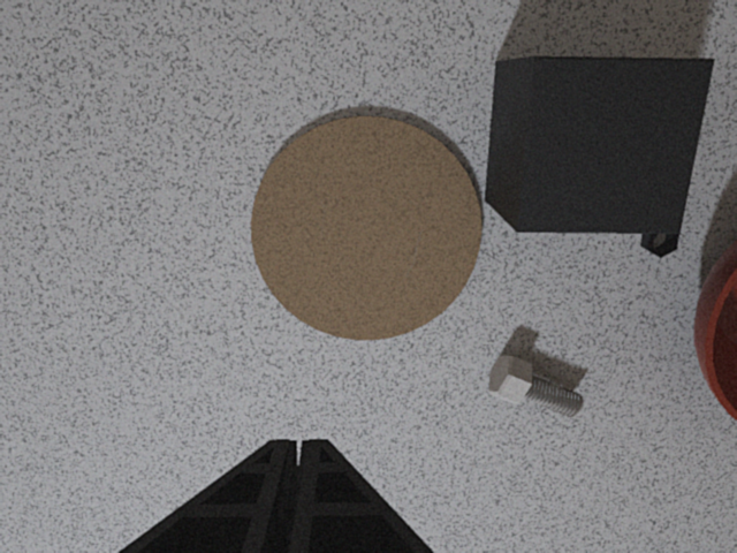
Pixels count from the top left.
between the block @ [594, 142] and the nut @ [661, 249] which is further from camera the nut
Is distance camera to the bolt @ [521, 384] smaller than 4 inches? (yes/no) no
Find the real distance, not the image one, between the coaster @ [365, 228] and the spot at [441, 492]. 5.7 inches
